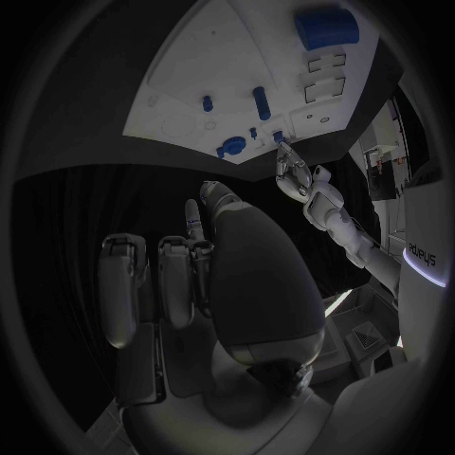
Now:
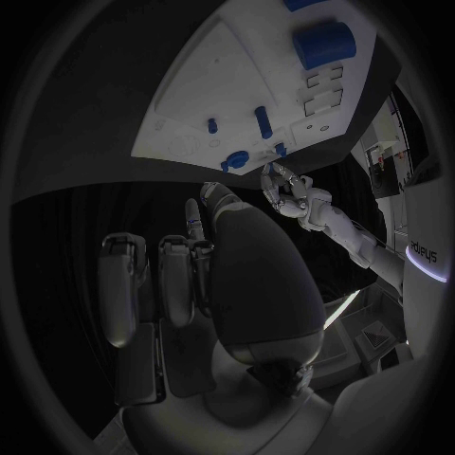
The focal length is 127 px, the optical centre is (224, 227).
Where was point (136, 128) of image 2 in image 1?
[129, 104]
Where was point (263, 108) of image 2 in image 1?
[261, 89]
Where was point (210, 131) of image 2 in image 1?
[205, 109]
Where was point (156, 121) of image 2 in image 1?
[150, 97]
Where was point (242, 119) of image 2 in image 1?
[239, 100]
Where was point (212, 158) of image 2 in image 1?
[208, 143]
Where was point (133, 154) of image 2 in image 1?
[125, 132]
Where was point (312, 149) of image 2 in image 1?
[311, 142]
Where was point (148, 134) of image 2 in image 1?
[141, 110]
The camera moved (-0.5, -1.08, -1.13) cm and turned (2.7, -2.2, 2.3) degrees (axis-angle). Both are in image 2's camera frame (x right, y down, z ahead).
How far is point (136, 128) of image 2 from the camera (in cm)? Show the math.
In image 1: (129, 104)
Lens distortion: too large to triangulate
Depth ≈ 14.0 cm
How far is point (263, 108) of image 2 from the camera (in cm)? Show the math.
In image 1: (261, 89)
Lens distortion: too large to triangulate
Depth ≈ 14.8 cm
